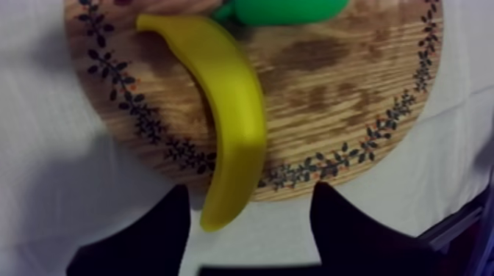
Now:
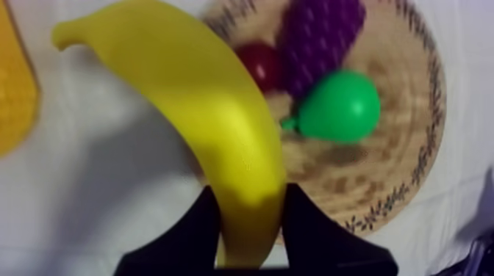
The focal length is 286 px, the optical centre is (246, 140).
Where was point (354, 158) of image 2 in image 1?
[330, 57]
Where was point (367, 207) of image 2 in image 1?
[361, 128]
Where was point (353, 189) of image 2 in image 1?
[336, 103]
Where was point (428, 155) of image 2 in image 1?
[430, 50]
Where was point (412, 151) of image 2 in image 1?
[409, 44]
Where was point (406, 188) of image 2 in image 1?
[411, 97]
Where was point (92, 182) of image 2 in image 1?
out of view
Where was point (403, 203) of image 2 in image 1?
[410, 118]
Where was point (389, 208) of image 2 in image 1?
[392, 127]
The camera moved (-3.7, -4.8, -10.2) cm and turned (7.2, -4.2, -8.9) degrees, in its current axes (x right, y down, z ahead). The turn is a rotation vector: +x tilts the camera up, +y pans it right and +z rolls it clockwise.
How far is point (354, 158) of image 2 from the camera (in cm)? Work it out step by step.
Same point in image 1: (330, 57)
Lens distortion: too large to triangulate
Depth by eye ≈ 31.6 cm
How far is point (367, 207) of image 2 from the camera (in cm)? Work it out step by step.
Same point in image 1: (361, 128)
Lens distortion: too large to triangulate
Depth by eye ≈ 32.1 cm
